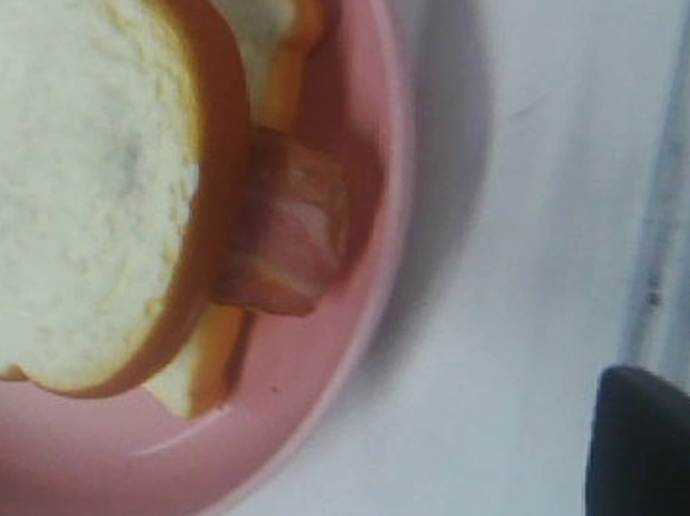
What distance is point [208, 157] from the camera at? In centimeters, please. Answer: 19.4
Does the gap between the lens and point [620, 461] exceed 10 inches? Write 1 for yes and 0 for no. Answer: 0
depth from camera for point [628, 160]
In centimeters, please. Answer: 21.8
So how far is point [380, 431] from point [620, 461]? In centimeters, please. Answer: 13.6
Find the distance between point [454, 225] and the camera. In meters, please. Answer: 0.233
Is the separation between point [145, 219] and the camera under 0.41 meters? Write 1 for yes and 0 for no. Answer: 1
